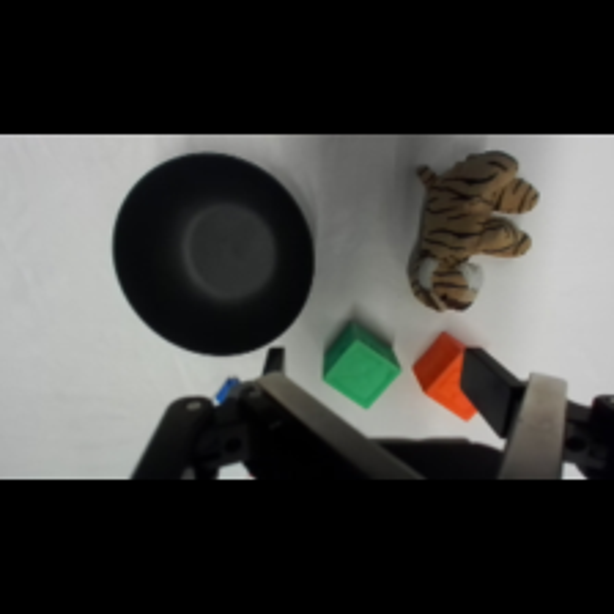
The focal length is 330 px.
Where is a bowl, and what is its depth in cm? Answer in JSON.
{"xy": [212, 250], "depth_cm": 33.7}
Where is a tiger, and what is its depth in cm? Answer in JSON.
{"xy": [467, 226], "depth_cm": 26.1}
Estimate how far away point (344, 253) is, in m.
0.333
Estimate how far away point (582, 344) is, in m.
0.349
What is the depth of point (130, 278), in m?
0.293
